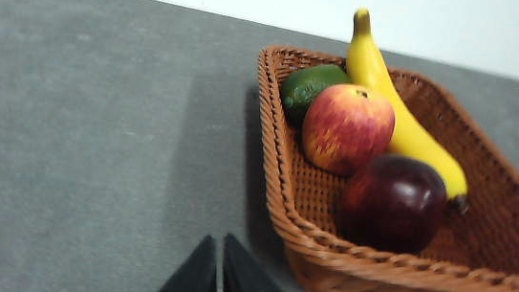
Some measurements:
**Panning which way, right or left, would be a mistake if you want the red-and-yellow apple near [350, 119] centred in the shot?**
Left.

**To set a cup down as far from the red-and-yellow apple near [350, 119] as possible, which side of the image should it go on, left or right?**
Left.

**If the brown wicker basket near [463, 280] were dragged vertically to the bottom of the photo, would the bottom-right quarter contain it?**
Yes.

